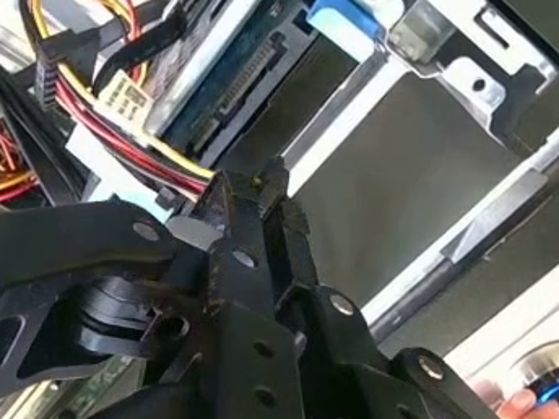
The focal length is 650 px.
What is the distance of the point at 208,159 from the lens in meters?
0.175

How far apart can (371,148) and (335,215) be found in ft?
0.109

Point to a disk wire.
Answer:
[116, 98]

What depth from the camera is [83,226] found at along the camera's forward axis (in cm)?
10.1

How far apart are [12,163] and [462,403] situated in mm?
207

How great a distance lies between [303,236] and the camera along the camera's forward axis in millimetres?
148

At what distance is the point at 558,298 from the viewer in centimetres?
41.3

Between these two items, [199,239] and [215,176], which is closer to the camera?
[199,239]

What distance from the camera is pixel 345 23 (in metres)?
0.151

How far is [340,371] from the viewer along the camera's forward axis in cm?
10.5

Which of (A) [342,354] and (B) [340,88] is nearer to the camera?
(A) [342,354]

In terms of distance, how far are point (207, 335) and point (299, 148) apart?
92 millimetres

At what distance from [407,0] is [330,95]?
1.14 inches

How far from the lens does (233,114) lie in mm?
169

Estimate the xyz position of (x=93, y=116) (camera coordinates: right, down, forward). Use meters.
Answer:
(-0.049, -0.024, 0.166)

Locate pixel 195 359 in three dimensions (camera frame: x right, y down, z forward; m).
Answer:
(-0.012, 0.022, 0.091)

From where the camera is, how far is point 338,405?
3.99 inches

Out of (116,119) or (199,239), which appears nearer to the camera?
(199,239)
